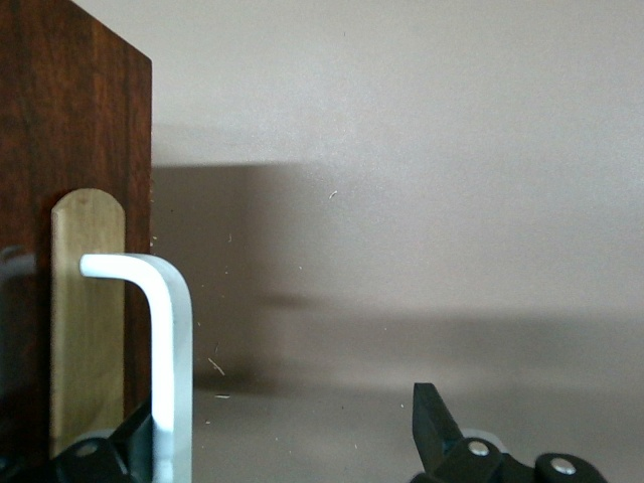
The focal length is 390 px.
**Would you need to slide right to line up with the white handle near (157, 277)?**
nope

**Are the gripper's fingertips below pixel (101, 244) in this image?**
yep

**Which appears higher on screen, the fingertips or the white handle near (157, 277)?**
the white handle near (157, 277)

